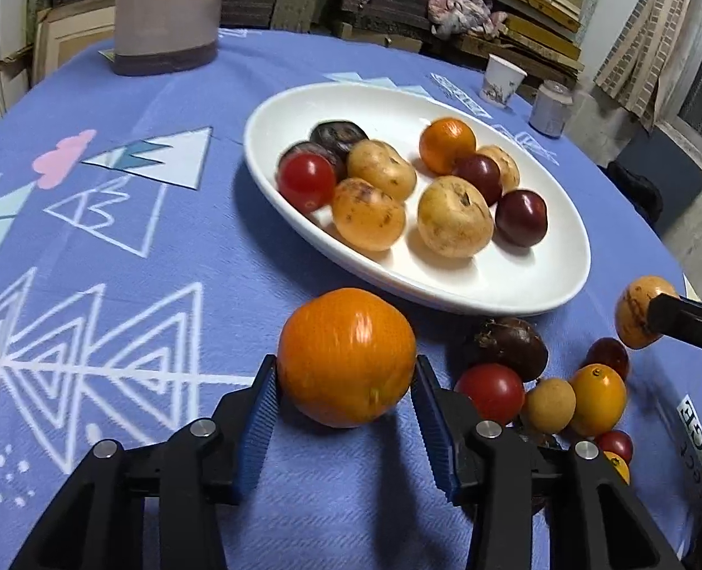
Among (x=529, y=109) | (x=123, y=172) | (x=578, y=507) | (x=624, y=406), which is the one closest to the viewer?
(x=578, y=507)

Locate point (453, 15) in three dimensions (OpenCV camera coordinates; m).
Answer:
(0.418, -1.082, 1.017)

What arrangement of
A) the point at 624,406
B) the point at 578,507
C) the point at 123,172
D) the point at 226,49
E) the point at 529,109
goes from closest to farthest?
the point at 578,507 < the point at 624,406 < the point at 123,172 < the point at 226,49 < the point at 529,109

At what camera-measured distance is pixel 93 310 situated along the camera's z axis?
5.10 inches

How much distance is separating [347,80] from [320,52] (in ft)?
0.45

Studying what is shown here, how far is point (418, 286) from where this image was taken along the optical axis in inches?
5.38

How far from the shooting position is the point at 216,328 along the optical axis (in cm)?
14.3

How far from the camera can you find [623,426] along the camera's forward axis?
15.4 cm

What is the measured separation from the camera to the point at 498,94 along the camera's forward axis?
49.1cm

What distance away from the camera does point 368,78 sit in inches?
16.54

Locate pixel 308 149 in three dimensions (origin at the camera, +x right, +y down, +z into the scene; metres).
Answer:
(-0.026, -0.081, 0.192)

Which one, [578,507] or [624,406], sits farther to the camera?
[624,406]

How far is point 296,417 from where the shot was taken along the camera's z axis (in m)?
0.13

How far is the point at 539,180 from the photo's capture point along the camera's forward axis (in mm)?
267

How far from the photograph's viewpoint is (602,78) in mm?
1100

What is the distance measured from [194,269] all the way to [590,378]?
20.6cm

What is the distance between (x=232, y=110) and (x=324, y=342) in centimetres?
27.4

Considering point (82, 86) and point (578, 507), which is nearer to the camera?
point (578, 507)

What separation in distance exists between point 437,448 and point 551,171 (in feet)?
1.38

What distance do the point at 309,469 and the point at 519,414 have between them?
9.8cm

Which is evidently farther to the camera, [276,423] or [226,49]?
[226,49]

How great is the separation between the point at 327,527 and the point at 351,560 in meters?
0.02

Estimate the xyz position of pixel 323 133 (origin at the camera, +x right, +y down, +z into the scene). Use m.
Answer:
(-0.019, -0.102, 0.215)
